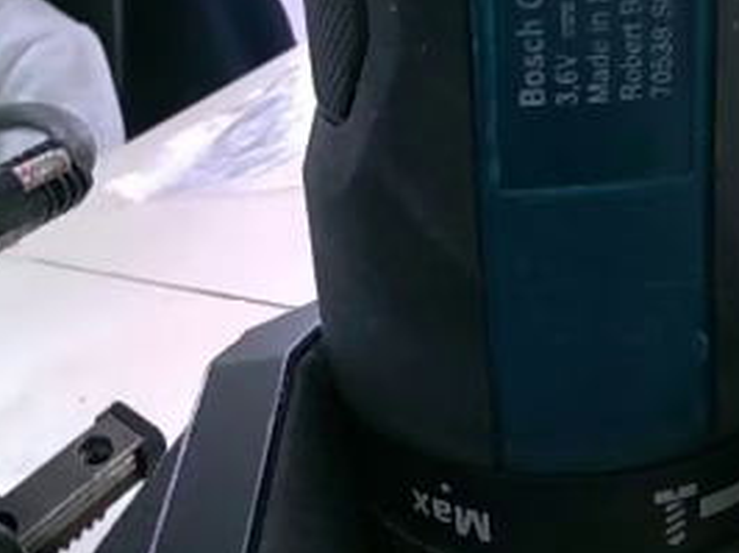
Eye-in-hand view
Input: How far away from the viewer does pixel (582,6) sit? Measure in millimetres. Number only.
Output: 62
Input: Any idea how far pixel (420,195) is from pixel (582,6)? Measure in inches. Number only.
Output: 0.6
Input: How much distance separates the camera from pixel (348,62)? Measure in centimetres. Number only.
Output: 7.0
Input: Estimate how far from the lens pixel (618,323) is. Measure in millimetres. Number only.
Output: 69
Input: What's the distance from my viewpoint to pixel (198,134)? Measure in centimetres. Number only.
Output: 68.3
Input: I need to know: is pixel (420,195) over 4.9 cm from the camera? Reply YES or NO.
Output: YES
